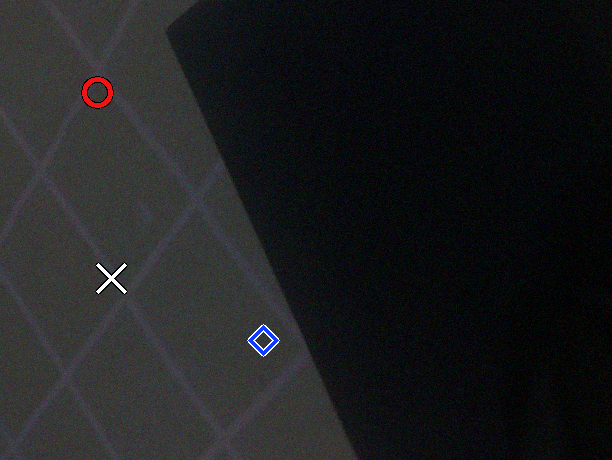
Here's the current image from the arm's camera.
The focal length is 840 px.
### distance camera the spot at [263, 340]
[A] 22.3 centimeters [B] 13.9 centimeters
A

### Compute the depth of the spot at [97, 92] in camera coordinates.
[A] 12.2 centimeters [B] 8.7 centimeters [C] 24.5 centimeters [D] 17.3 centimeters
C

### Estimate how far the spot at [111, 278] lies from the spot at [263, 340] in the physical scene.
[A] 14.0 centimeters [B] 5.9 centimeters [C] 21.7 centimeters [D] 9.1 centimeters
B

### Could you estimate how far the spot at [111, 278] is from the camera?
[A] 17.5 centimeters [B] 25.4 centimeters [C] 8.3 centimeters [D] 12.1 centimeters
B

